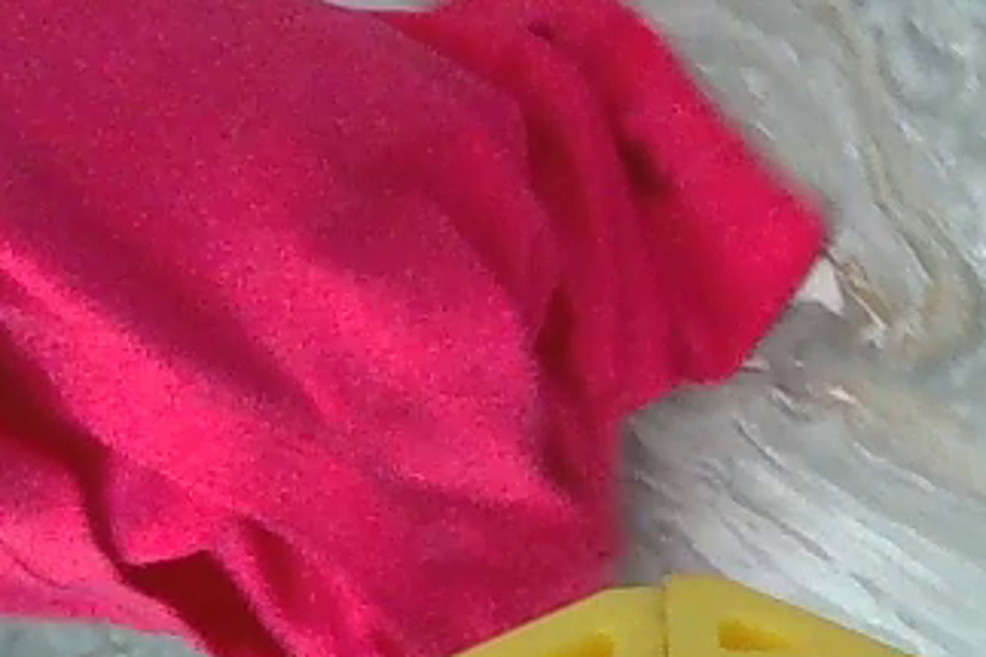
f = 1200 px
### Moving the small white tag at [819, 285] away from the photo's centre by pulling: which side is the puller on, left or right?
Right.

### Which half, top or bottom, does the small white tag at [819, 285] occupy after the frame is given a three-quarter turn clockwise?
Top.

